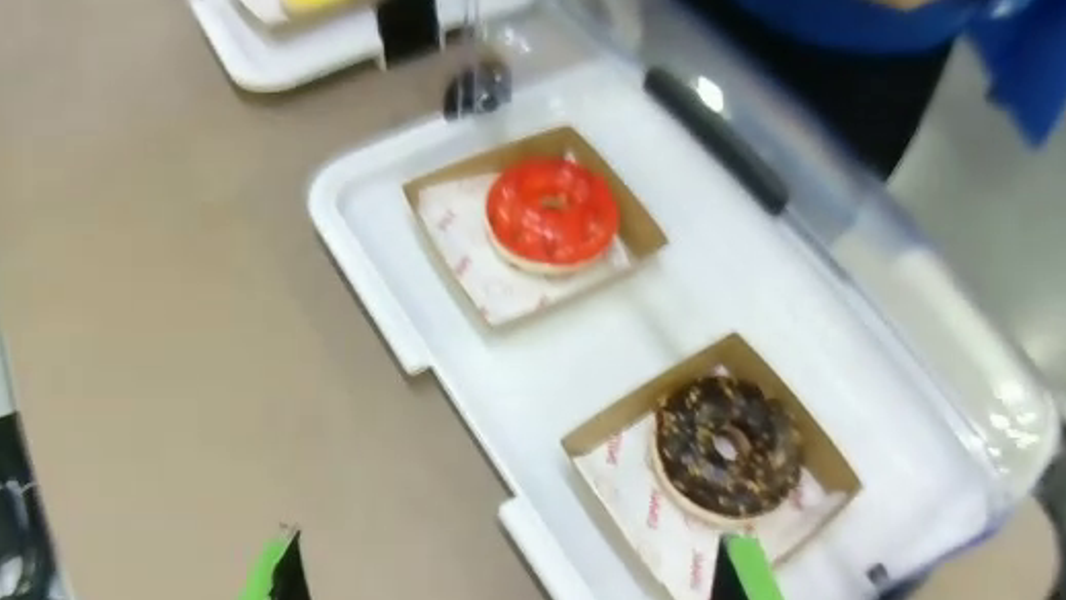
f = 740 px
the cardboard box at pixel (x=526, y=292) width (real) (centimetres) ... 14.3
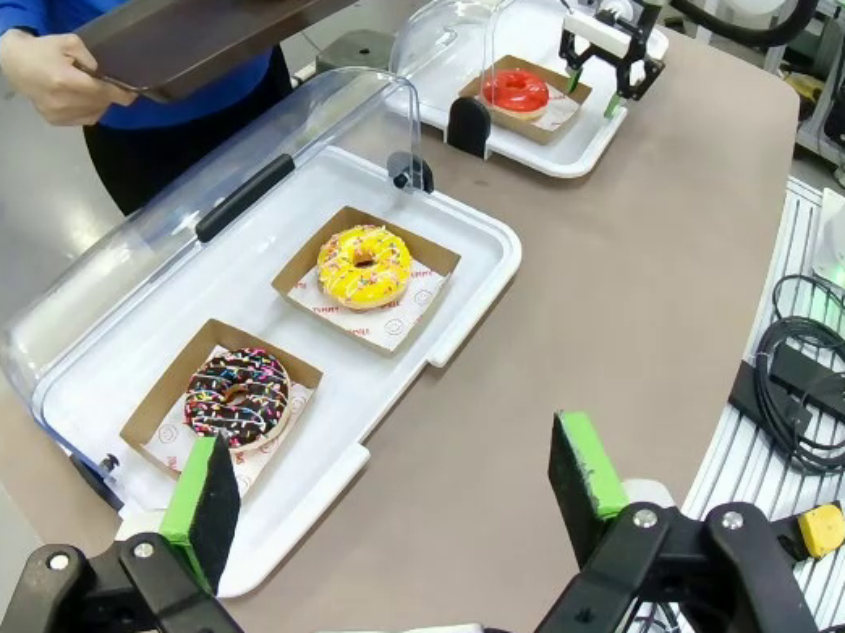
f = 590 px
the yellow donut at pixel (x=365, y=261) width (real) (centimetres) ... 9.0
